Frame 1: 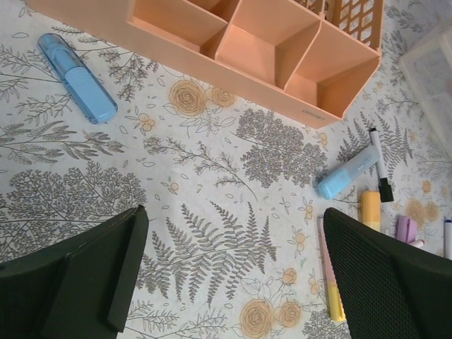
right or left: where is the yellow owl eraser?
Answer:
right
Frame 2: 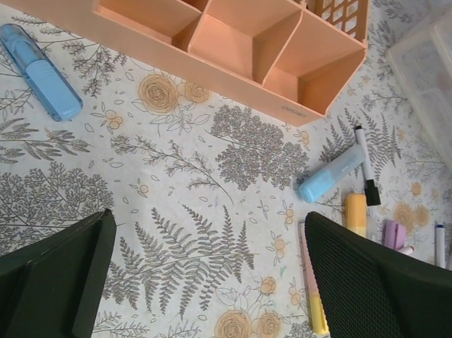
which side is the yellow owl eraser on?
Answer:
right
